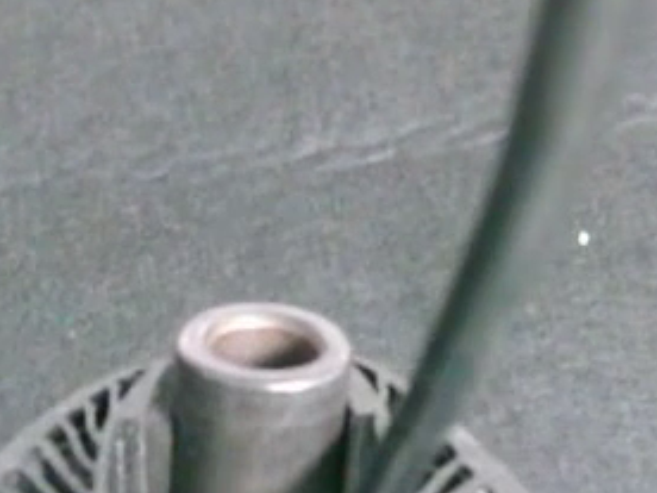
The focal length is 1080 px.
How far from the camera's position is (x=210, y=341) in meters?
0.122

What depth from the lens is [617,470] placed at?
0.930 feet

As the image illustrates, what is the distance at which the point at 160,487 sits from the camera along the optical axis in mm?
120

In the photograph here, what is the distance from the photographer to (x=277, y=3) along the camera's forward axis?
0.351 m

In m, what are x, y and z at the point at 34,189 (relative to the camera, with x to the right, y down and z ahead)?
(-0.084, -0.016, 0.305)

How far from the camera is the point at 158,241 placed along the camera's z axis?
301 mm

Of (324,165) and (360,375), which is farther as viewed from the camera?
(324,165)

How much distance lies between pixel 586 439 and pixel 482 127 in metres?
0.101

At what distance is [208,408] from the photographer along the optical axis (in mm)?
114

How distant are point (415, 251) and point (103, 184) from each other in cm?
9.2

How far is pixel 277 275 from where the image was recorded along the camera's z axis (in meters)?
0.300

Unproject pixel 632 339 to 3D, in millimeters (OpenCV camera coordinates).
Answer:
(83, 25, 303)

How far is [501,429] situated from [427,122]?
9.9 cm

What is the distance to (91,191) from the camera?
0.307m

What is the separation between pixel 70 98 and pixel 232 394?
0.229 m

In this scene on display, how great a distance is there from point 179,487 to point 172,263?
182 millimetres

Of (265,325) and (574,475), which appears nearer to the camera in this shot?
(265,325)

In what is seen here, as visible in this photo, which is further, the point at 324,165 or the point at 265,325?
the point at 324,165

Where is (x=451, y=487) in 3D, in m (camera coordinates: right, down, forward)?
(0.012, 0.023, 0.104)

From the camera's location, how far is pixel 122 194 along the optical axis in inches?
12.14

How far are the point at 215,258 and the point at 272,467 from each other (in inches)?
7.39
